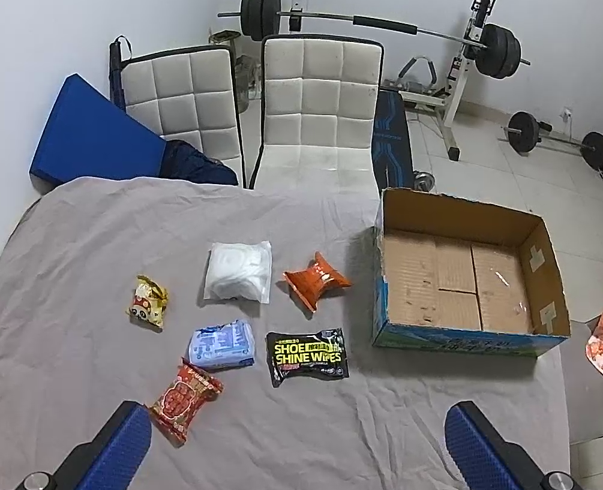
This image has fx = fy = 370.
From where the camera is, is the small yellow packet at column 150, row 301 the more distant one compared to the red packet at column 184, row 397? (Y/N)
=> Y
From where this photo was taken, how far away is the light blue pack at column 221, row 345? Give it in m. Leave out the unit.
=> 0.566
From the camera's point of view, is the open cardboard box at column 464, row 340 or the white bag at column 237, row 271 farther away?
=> white bag
